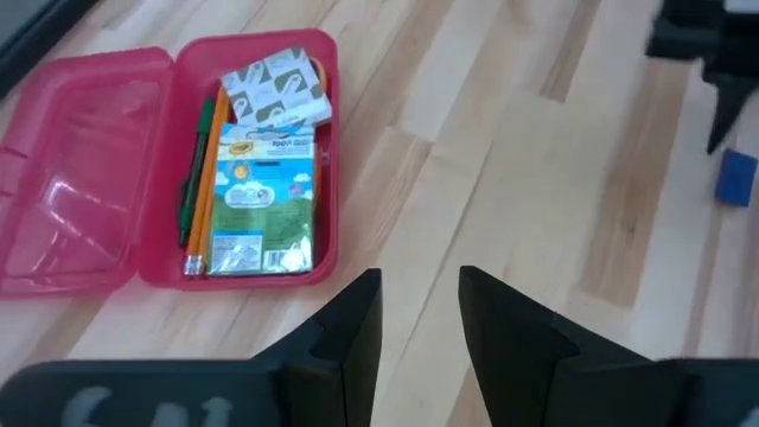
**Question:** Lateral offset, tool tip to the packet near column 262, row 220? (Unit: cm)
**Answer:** left by 9.4 cm

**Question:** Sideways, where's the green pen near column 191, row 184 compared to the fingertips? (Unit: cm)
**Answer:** left by 16.5 cm

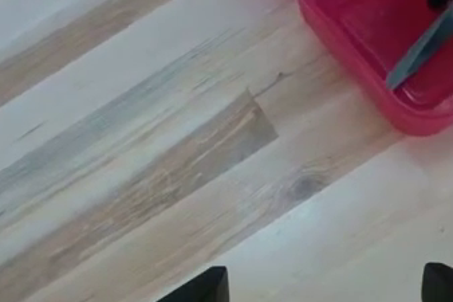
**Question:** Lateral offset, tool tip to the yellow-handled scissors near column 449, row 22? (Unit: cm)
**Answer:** right by 9.1 cm

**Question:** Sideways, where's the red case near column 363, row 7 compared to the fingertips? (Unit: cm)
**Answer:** right by 4.2 cm

